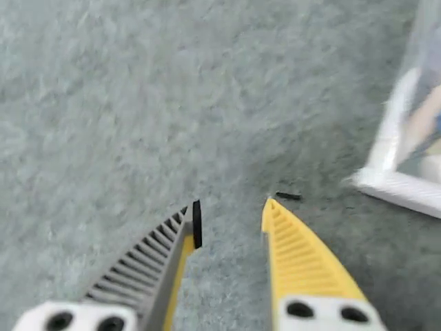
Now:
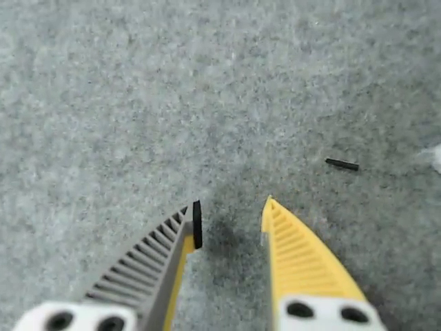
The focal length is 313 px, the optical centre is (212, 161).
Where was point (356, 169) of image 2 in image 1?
[299, 198]
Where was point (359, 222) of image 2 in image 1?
hidden
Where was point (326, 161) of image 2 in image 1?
[277, 194]
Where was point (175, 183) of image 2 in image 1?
hidden
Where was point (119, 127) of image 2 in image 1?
[114, 188]
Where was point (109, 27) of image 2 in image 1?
[99, 112]
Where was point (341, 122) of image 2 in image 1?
[283, 163]
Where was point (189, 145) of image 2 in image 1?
[171, 195]
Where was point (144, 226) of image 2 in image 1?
hidden
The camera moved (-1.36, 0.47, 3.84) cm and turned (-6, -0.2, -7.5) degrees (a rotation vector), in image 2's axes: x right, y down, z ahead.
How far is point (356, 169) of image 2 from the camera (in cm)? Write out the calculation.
Match in image 1: (299, 198)
Lens distortion: small
With the camera's turn undone = (299, 198) rotated by (6, 0.2, 7.5) degrees = (296, 176)
Parallax in x = 296 - 356 = -60 px
Pixels from centre = 296 - 212 = 84 px
Depth = (focal length × move right - pixels from centre × move ahead) / parallax = (313 × (-1.36) - 84 × 3.84) / (-60) = (-425.68 - 322.56) / (-60) = -748.24 / (-60) = 12.5 cm
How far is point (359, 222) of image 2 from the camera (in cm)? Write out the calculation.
Match in image 1: hidden, so can't triangulate
Estimated depth ≈ 12.7 cm
